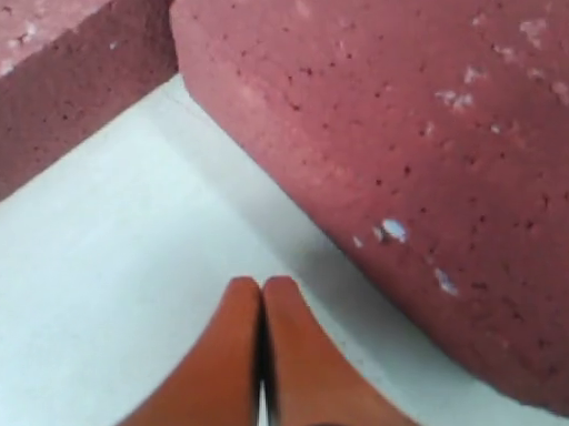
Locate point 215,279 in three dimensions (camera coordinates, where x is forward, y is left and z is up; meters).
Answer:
(0.152, 0.019, -0.018)

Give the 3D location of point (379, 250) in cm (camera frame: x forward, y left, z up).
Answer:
(12.5, -2.1, -0.8)

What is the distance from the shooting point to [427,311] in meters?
0.130

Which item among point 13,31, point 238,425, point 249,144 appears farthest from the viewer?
point 249,144

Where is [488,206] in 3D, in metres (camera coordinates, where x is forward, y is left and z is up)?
(0.117, -0.042, 0.001)

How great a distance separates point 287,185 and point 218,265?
0.097 ft

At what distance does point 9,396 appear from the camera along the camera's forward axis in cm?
13.9

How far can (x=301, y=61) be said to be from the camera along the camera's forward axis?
12.0cm

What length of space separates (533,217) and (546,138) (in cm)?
1.9

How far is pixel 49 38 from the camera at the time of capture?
0.361ft

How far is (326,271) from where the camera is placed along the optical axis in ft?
0.514

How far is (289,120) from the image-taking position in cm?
11.7

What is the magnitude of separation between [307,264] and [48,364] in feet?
0.239

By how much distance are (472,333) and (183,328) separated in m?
0.072

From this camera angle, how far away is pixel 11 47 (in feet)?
0.356

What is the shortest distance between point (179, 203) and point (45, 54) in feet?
0.187

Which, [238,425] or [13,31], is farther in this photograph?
[13,31]

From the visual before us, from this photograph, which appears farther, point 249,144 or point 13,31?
point 249,144

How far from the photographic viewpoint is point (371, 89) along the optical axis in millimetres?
121

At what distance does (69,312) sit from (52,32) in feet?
0.240

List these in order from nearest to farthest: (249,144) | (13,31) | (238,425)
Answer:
(238,425) → (13,31) → (249,144)

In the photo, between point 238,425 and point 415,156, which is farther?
point 415,156

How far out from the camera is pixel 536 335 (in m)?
0.112
